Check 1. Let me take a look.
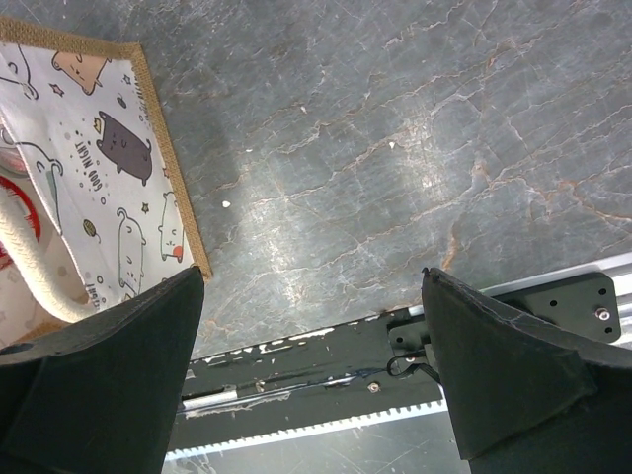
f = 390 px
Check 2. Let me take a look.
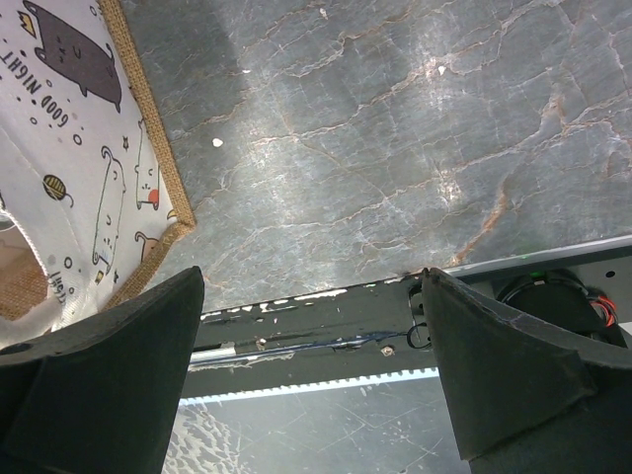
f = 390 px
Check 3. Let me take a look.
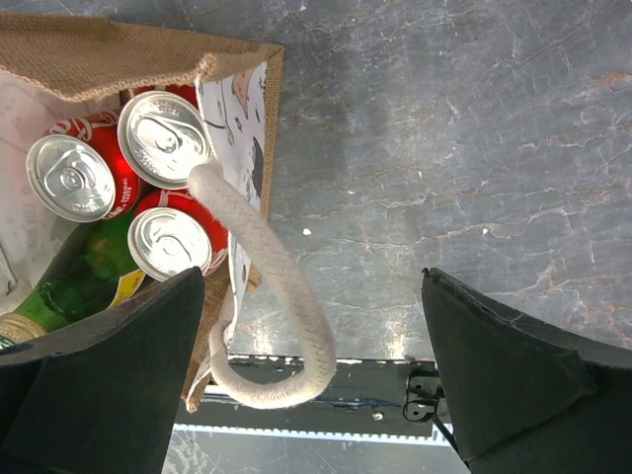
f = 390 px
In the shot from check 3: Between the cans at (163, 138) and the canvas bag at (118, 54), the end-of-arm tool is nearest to the cans.
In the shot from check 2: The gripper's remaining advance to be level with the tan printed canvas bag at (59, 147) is seven centimetres.
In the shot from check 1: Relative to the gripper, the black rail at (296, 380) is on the left.
